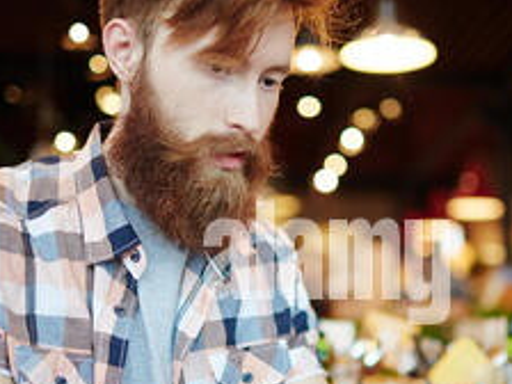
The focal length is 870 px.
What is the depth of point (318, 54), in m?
4.51
